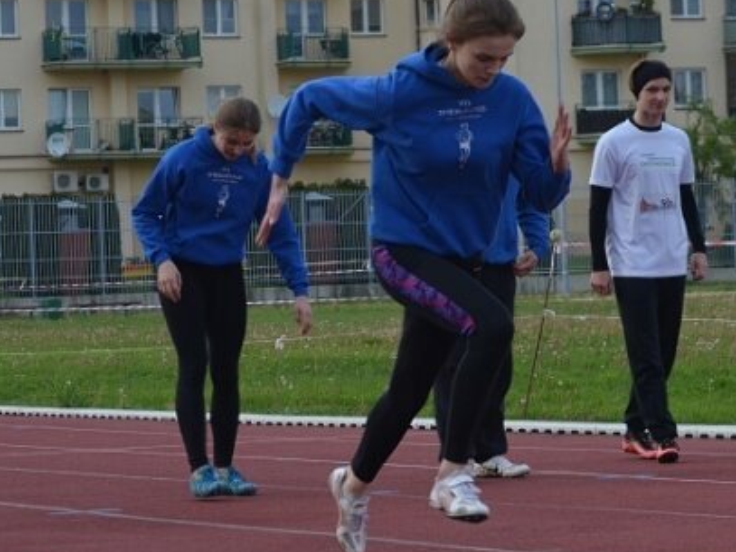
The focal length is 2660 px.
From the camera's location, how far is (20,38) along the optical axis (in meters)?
77.6

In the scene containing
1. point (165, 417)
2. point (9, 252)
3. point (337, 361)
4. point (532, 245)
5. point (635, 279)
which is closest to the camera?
point (532, 245)

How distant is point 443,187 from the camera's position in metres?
9.52

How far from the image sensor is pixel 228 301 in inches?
530

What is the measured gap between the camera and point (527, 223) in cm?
1184

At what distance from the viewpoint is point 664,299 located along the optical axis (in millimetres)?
14428

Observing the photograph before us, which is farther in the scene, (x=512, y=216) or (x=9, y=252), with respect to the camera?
(x=9, y=252)

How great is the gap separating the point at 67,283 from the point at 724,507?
45.2m

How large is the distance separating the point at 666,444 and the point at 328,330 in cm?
2228

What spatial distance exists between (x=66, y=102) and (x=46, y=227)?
22306mm

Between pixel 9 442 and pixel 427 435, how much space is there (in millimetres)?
2946

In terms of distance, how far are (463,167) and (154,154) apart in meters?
69.8

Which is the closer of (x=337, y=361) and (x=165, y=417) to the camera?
(x=165, y=417)

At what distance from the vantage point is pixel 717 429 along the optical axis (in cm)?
1628

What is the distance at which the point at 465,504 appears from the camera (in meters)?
9.43

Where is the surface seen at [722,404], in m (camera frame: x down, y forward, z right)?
(0.90, 18.56, 2.48)

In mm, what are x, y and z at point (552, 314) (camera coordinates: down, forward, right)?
(565, 39522, 2742)

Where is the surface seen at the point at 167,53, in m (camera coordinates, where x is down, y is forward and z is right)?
(-6.56, 78.57, -5.92)

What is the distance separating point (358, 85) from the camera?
9.48m

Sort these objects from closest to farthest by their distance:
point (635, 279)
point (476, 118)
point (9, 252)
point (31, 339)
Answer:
point (476, 118) → point (635, 279) → point (31, 339) → point (9, 252)

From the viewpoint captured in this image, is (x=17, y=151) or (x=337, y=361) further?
(x=17, y=151)

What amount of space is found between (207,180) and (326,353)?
48.8 feet

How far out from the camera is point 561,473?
46.2 ft
